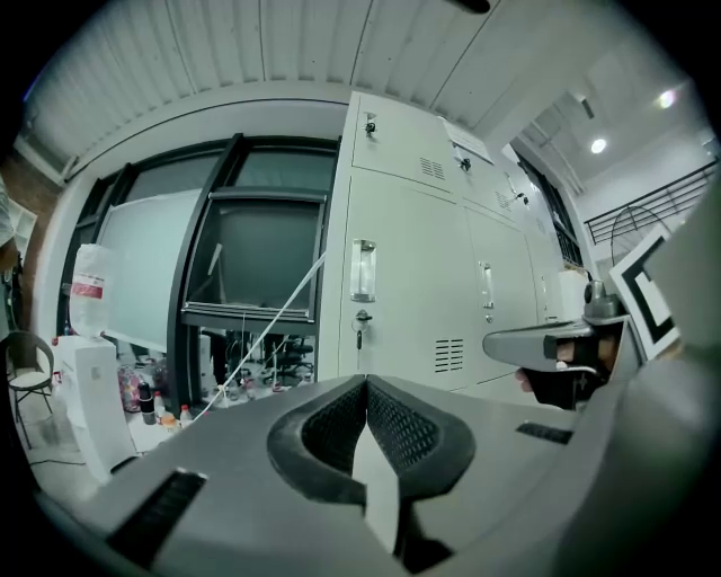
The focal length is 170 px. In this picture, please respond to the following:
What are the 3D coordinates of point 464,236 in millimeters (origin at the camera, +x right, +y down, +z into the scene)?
(232, -123, 348)

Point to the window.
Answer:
(254,254)

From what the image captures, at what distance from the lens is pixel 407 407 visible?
0.223 feet

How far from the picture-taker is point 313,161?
4.128ft

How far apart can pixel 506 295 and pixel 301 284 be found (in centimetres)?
69.0

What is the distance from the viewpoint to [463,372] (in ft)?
0.953

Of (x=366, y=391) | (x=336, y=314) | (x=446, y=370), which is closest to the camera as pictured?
(x=366, y=391)

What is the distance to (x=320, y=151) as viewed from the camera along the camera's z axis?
4.122ft

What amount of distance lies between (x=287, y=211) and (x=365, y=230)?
1.020 metres

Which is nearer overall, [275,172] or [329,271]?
[329,271]

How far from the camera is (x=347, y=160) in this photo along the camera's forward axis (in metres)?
0.314

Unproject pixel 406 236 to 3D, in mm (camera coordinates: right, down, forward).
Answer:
(81, -102, 309)

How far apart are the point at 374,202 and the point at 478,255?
264 millimetres

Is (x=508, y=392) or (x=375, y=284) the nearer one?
(x=375, y=284)

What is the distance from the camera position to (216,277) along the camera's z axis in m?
0.949

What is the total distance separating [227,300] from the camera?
0.951m

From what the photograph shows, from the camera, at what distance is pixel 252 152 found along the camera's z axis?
115.1 centimetres
